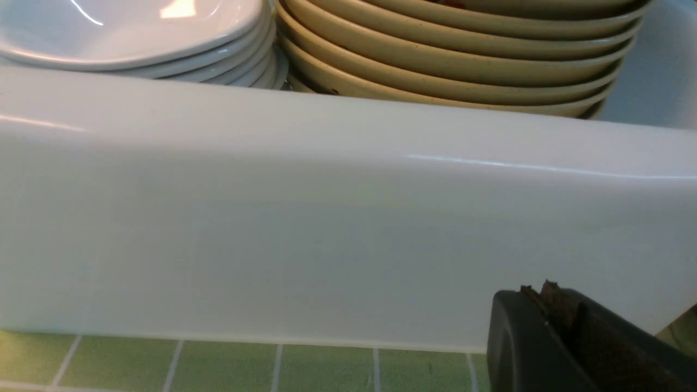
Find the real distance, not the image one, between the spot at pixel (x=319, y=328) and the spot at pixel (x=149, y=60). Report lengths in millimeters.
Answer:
Roughly 146 mm
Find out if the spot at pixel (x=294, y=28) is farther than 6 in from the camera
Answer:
Yes
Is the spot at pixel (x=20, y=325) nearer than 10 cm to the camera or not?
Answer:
No
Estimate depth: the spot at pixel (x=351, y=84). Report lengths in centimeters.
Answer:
Roughly 27.8 cm
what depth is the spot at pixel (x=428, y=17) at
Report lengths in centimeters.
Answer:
Roughly 24.5 cm
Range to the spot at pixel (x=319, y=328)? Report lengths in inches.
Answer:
Roughly 8.9 in
